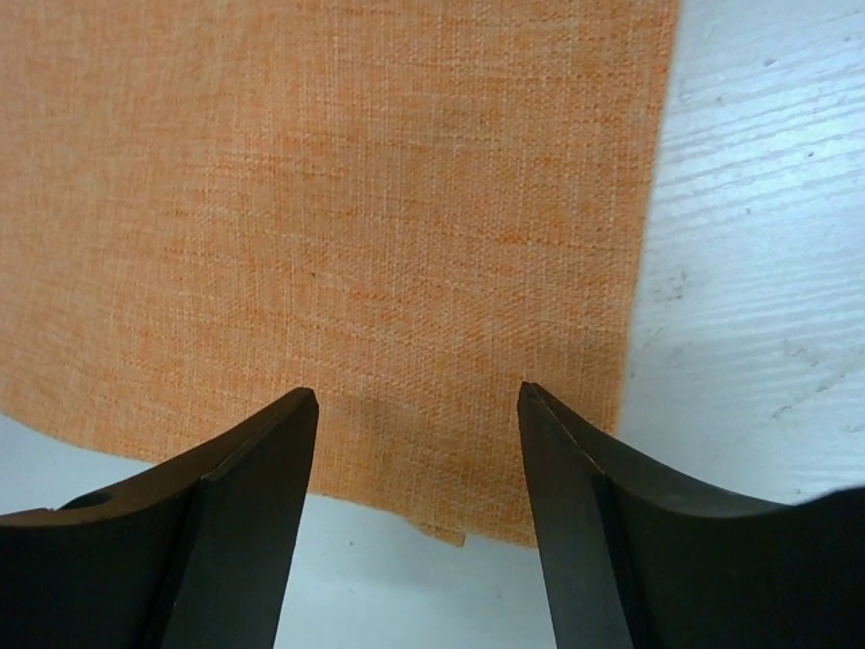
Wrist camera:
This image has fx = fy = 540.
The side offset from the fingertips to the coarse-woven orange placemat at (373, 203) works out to 1.6 centimeters left.
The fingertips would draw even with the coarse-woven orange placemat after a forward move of 7.6 centimeters.
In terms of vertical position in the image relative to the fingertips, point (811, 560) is further down.
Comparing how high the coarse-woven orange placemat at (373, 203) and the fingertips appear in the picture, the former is higher.
